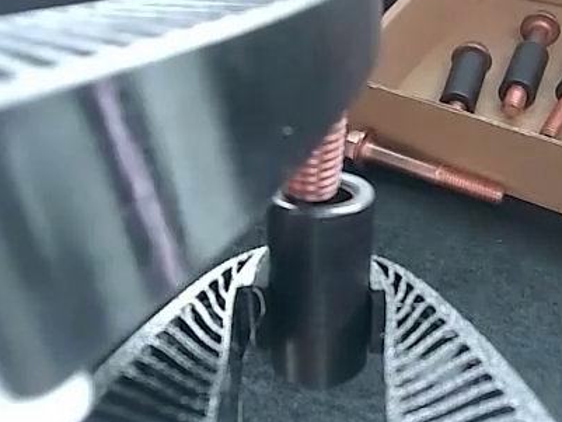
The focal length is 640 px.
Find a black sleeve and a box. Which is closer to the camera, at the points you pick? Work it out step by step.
Black sleeve: pixel (321, 250), depth ≈ 10.6 cm
Box: pixel (545, 173), depth ≈ 26.4 cm
Compare the depths: 10.6 < 26.4
Closer to the camera: black sleeve
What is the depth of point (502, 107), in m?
0.32
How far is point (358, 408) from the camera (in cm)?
23.6
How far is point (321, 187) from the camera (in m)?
0.10
